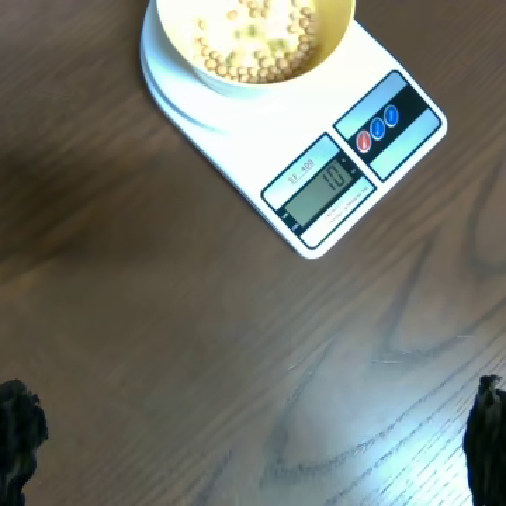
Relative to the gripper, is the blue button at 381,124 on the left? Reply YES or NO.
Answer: NO.
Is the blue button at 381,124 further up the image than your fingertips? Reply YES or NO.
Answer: YES.
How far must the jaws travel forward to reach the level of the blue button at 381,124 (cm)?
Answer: 27.2 centimeters.
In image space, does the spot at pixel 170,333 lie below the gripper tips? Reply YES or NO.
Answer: NO.
